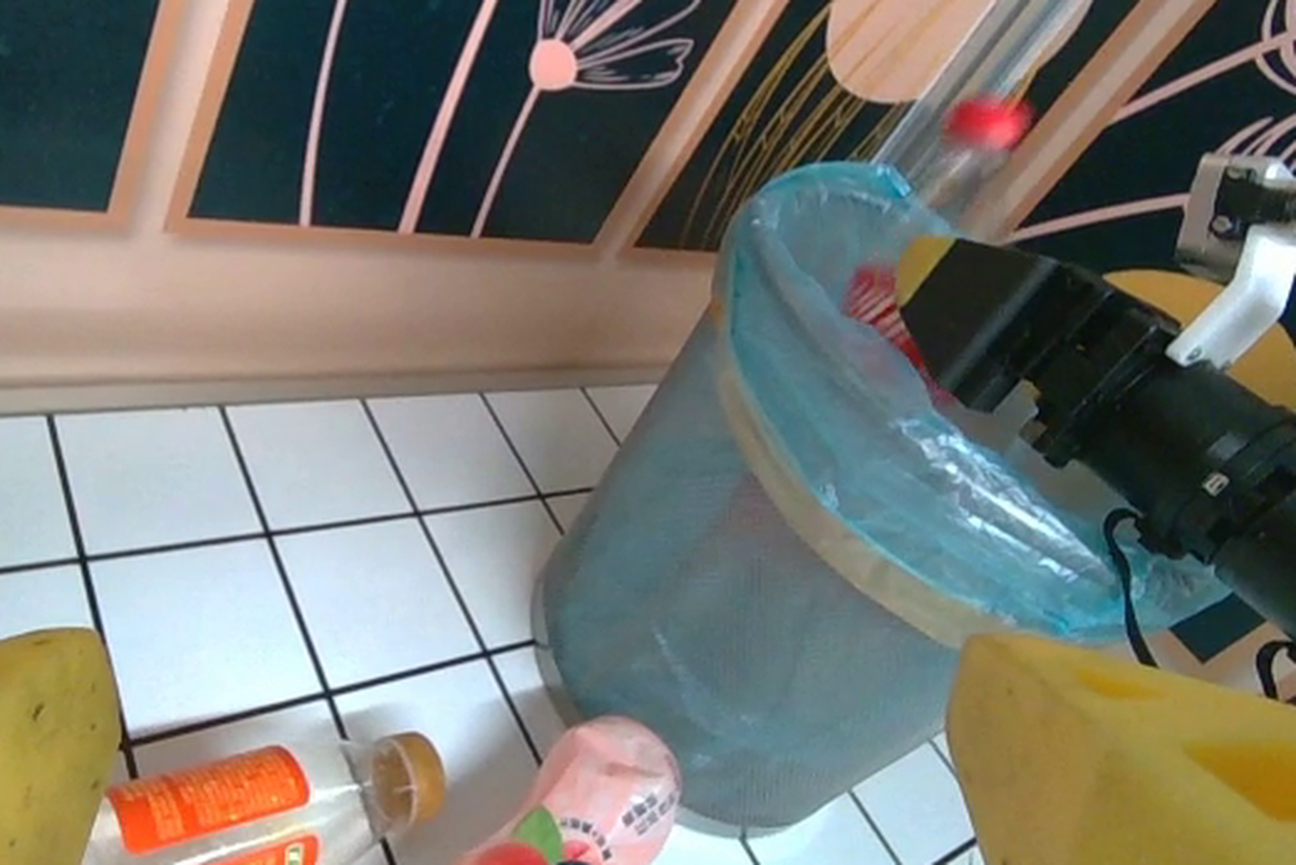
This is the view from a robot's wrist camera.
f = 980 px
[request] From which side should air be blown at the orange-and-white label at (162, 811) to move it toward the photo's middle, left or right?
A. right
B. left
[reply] B.
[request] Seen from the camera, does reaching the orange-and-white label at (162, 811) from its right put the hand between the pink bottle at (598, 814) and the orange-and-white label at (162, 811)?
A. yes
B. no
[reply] A.
